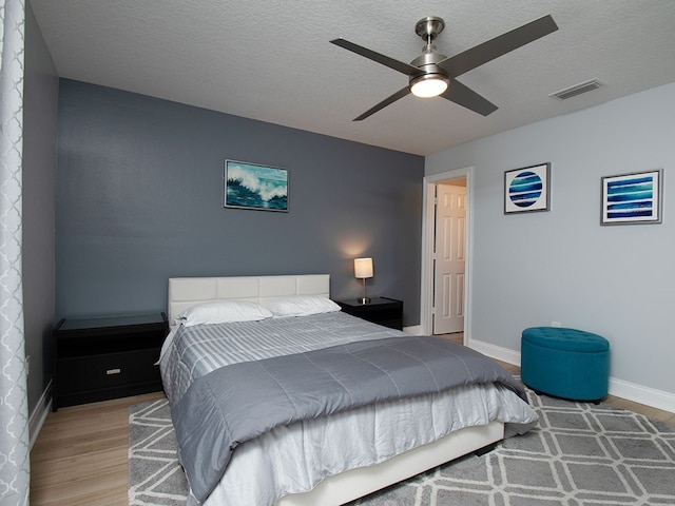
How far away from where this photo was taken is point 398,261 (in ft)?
15.8

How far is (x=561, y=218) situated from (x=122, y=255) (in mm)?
4210

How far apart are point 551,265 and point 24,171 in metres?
4.36

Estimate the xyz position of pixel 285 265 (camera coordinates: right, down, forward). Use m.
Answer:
(-0.59, 0.14, 3.93)

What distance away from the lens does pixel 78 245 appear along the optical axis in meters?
2.95

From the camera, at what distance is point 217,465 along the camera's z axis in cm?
130

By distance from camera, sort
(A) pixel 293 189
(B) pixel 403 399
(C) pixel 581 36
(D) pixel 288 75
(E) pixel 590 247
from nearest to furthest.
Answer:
1. (B) pixel 403 399
2. (C) pixel 581 36
3. (D) pixel 288 75
4. (E) pixel 590 247
5. (A) pixel 293 189

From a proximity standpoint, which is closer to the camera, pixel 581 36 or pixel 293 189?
pixel 581 36

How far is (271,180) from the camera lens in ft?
12.5

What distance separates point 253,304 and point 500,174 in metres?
3.12

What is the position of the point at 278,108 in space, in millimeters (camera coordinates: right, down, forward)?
(-571, -1414, 3365)

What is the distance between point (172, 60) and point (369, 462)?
2.92 metres

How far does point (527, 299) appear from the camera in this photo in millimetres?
3744

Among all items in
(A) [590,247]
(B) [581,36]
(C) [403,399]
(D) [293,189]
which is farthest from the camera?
(D) [293,189]

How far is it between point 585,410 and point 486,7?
2958mm

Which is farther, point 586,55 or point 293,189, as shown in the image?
point 293,189

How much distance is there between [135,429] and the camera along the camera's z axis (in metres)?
2.34

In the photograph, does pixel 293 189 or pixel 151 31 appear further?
pixel 293 189

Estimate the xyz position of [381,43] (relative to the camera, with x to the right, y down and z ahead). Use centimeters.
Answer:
(29, -139, 229)

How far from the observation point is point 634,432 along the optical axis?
7.88 ft

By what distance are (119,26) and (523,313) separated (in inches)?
170

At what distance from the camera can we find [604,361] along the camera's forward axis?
111 inches

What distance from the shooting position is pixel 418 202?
4969 millimetres
